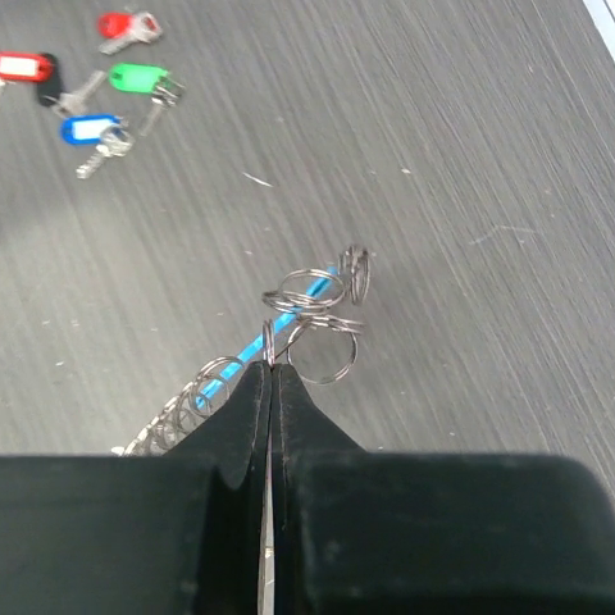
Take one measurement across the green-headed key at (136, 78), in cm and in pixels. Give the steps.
True size ≈ 4.3 cm
Edge pixels: (109, 76), (160, 80)
Size in the image = √((160 - 109)² + (80 - 76)²) = 51 px
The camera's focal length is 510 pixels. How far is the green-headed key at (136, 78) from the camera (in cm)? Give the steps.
Depth = focal length · true size / size in the image = 510 · 4.3 / 51 = 43.0 cm
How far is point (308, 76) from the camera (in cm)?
42.2
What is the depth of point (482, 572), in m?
0.030
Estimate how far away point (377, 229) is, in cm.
41.1
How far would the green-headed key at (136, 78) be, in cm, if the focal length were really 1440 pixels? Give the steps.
Depth = focal length · true size / size in the image = 1440 · 4.3 / 51 = 121.4 cm
